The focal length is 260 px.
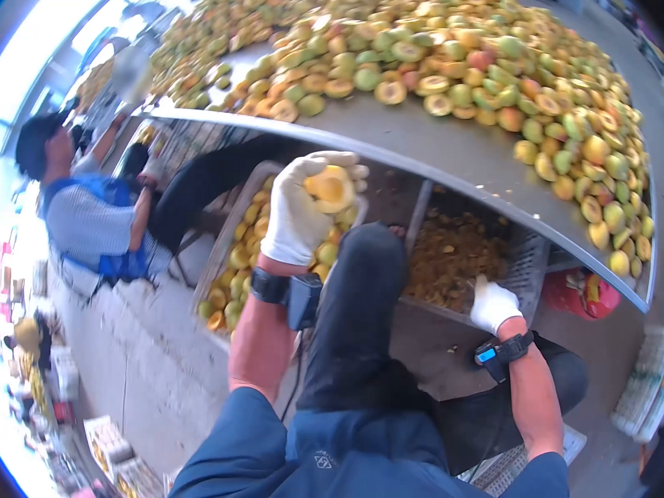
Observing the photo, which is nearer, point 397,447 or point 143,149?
point 397,447

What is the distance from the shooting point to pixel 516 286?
1.813ft

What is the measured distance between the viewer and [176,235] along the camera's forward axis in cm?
68.2

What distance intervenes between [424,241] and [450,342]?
343 millimetres

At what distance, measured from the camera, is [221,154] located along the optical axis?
28.36 inches

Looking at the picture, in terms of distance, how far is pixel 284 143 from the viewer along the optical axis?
89.4 cm

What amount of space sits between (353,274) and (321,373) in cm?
18.3

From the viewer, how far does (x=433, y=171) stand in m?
0.405

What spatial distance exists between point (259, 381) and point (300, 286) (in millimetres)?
151

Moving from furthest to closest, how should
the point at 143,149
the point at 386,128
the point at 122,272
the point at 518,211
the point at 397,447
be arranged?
the point at 143,149, the point at 122,272, the point at 386,128, the point at 518,211, the point at 397,447

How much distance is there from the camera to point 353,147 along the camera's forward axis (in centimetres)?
44.7

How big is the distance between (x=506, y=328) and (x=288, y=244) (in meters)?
0.353

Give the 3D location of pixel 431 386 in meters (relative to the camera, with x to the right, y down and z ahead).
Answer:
(0.316, 0.437, 0.680)

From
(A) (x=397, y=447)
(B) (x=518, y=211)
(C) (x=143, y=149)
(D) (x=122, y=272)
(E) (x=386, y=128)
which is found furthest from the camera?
(C) (x=143, y=149)

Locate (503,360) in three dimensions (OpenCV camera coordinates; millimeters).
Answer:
(277, 177, 312)

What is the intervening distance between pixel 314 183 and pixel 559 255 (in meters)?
0.587

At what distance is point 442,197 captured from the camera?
30.98 inches

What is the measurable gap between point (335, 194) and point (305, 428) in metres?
0.391

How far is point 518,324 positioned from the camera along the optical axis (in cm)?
31.5

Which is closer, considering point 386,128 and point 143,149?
point 386,128

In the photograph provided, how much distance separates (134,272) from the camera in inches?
26.55

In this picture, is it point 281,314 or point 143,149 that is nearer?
point 281,314

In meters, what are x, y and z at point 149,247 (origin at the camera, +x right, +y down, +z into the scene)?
(-0.578, -0.011, 0.655)
